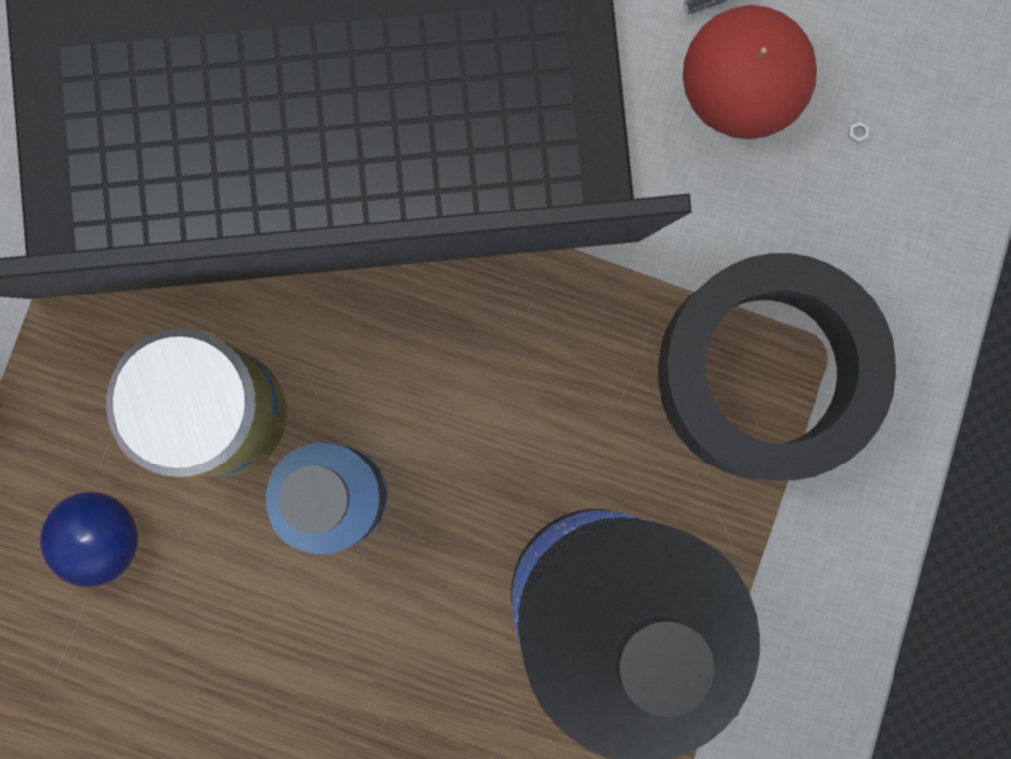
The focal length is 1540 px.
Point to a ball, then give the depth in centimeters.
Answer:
[89, 540], 75.0 centimeters

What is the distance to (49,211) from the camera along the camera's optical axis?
0.795 m

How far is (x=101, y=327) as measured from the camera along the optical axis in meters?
0.804

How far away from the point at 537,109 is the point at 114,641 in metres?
0.353

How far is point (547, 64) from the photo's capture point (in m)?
0.803

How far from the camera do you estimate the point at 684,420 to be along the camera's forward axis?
75.7 cm

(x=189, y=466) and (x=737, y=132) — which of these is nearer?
(x=189, y=466)

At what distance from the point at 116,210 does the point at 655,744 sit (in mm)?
416

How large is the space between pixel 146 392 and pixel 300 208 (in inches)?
6.25

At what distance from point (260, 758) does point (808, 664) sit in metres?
0.288

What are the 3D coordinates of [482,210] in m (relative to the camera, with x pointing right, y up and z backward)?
(-0.012, 0.087, -0.798)

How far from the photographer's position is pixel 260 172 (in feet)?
2.619

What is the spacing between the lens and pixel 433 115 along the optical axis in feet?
2.626

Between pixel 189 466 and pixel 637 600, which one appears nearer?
pixel 637 600

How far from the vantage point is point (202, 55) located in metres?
0.802

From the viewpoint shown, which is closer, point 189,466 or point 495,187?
point 189,466

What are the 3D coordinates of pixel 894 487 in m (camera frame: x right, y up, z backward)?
(0.204, -0.057, -0.807)

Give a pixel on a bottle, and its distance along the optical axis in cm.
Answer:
(634, 633), 49.0 cm

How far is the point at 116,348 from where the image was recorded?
804 millimetres
